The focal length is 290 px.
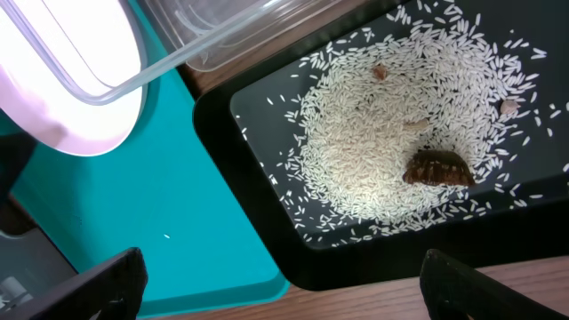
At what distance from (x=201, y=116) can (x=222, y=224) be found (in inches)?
5.17

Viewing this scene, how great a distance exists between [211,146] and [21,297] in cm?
36.5

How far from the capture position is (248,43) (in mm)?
211

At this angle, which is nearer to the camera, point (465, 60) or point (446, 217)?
point (465, 60)

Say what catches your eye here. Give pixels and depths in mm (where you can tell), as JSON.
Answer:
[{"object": "clear tub", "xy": [222, 44]}, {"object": "single rice grain", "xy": [166, 236], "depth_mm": 327}]

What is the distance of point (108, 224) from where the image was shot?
13.72 inches

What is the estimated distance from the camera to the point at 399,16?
179 millimetres

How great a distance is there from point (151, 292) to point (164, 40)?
1.079 feet

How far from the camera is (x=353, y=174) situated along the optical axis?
0.231 metres

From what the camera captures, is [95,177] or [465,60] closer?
[465,60]

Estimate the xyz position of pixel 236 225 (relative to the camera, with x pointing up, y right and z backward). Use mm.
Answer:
(-67, -45, -291)

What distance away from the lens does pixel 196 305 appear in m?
0.354

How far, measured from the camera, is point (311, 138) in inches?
9.01

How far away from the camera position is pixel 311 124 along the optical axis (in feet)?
0.737

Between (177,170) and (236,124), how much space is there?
3.34 inches

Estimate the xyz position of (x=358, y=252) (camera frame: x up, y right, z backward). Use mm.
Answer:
(-86, 70, -263)

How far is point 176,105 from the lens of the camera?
25.1 cm

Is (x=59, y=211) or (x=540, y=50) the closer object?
(x=540, y=50)
